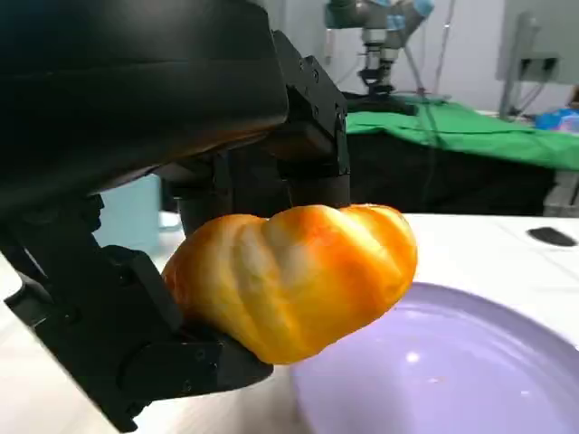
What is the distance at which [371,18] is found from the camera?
1095mm

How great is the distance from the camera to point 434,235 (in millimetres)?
501

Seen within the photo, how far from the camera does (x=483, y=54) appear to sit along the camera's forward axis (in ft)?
6.246

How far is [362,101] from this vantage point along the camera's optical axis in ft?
3.839

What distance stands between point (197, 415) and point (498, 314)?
252 millimetres

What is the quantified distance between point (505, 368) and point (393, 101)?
108.0 centimetres

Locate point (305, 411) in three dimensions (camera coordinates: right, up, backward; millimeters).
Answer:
(7, -117, -214)

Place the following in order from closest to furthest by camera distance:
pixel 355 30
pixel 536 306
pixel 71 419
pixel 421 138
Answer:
pixel 71 419, pixel 536 306, pixel 421 138, pixel 355 30

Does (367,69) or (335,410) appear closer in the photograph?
(335,410)

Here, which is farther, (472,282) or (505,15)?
(505,15)

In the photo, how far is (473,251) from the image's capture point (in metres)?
0.461

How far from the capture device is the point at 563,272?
16.64 inches

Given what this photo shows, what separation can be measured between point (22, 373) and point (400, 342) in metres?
0.269

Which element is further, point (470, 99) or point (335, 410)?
point (470, 99)

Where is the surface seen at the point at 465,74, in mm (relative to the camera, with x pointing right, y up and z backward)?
(942, 796, -1944)

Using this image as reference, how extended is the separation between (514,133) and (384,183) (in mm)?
347

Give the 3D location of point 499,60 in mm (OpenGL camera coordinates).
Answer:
(824, 638, -1412)

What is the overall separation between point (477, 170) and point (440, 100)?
803 mm

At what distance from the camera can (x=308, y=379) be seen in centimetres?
23.8

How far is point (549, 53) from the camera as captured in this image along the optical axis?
1187 mm

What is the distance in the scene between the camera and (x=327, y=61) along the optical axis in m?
1.944

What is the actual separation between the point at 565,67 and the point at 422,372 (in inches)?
52.69

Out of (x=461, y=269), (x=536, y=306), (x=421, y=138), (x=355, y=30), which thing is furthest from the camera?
(x=355, y=30)
